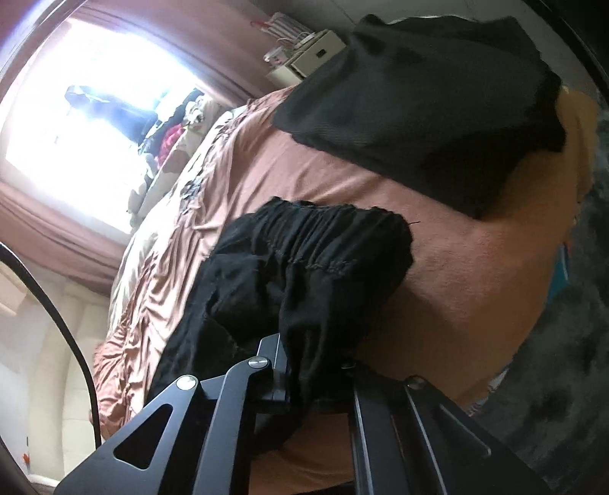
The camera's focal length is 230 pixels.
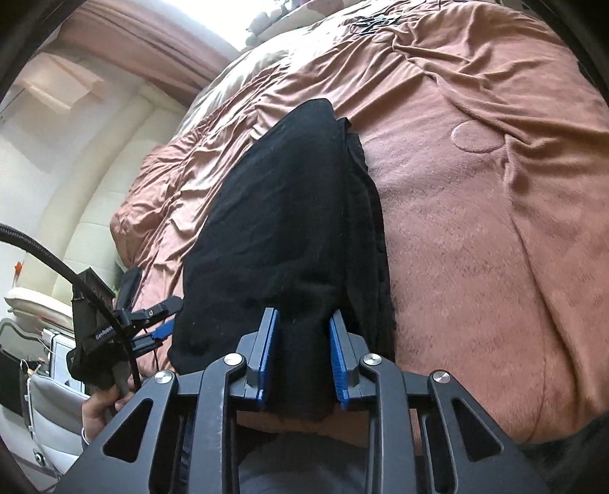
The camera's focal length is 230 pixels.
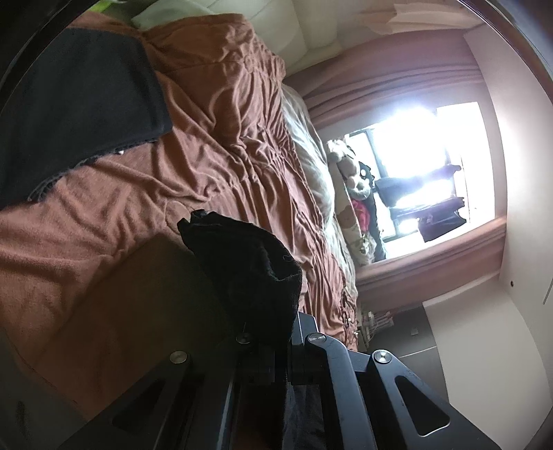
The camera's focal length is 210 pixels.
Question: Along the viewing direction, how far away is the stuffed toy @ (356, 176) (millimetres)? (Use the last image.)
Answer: 1601

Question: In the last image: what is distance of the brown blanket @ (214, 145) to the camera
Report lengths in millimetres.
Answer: 413

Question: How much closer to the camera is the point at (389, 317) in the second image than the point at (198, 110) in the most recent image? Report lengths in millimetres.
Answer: 185

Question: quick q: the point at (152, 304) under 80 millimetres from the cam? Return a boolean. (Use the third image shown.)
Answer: false

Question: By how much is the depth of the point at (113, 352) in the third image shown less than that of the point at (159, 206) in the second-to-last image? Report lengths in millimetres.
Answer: 663

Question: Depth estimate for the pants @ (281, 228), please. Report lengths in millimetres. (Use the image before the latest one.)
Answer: 161

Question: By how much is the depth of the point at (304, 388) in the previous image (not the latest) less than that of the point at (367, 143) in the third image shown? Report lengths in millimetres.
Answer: 1905

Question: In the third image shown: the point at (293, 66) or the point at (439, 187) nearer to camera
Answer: point at (293, 66)

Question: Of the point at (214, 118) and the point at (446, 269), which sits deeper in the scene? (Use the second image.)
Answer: point at (214, 118)

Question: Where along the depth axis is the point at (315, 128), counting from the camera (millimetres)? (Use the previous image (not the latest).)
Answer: 211

